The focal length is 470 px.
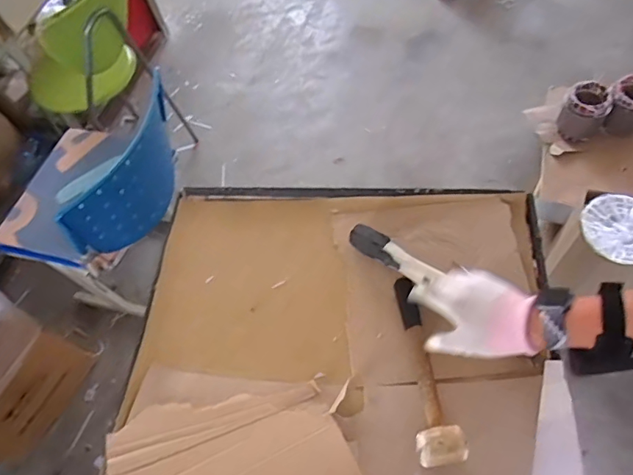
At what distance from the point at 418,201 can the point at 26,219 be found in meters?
1.11

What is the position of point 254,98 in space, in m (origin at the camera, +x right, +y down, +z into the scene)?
(-0.269, -0.604, 2.107)

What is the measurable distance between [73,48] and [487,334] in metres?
1.41

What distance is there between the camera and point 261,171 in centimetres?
202.2

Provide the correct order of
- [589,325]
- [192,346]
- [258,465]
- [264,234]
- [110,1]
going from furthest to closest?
[110,1] > [264,234] > [192,346] > [258,465] > [589,325]

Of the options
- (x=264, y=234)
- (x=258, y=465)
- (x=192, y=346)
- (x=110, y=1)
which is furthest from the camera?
(x=110, y=1)

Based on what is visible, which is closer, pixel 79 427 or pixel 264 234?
pixel 264 234

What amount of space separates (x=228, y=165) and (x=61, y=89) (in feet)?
2.18

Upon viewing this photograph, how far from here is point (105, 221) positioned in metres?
1.10

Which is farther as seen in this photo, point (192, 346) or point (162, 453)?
point (192, 346)

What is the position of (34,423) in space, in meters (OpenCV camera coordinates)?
(-0.825, 0.548, 1.442)

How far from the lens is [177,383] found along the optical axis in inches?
26.89

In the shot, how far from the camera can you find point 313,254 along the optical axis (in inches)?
30.23

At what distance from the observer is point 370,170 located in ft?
6.46

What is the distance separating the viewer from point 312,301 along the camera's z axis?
73.8 cm

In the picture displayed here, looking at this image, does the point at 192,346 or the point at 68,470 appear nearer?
the point at 192,346

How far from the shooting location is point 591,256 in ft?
3.85

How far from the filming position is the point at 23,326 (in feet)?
4.18

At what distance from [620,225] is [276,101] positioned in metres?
1.47

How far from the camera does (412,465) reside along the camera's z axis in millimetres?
600

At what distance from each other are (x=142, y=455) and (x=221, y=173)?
4.990 ft

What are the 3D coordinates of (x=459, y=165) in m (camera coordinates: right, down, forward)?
(0.595, -0.301, 1.942)

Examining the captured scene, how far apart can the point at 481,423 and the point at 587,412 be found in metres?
0.98
